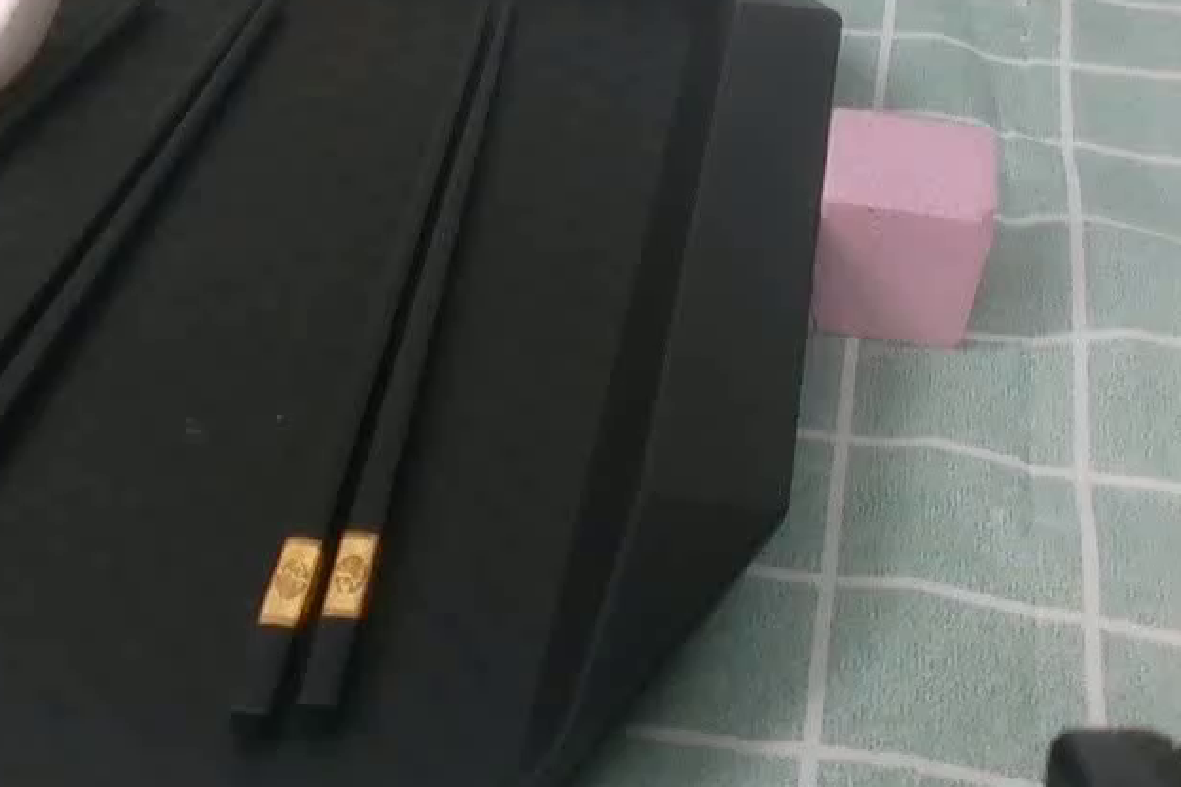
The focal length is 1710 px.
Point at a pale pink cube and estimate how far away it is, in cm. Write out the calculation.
Position in the image: (903, 228)
Opposite edges: (894, 341), (919, 114)
Apparent size = √((919 − 894)² + (341 − 114)²) = 228 px
Actual size ≈ 4.9 cm
Depth = focal length × actual size ÷ apparent size = 1710 × 4.9 ÷ 228 = 36.8 cm
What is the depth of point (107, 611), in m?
0.292
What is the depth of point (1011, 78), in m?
0.449
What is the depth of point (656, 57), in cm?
43.1
